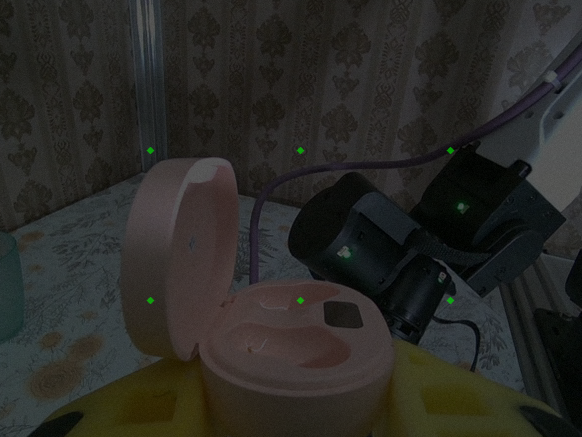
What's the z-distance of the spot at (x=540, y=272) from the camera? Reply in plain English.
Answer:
It's about 23.8 inches away.
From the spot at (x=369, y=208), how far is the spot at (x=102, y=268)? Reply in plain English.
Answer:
I get 16.4 inches.
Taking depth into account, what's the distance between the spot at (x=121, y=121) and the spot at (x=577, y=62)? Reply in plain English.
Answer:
That's roughly 29.2 inches.
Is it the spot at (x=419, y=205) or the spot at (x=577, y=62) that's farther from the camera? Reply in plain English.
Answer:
The spot at (x=419, y=205) is deeper.
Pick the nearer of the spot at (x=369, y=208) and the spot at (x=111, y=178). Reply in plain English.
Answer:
The spot at (x=369, y=208) is closest.
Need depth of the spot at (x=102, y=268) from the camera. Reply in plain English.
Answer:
It's 20.2 inches away.
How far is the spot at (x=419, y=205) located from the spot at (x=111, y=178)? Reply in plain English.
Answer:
Looks like 26.0 inches.
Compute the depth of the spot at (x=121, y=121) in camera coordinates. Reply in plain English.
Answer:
30.1 inches.
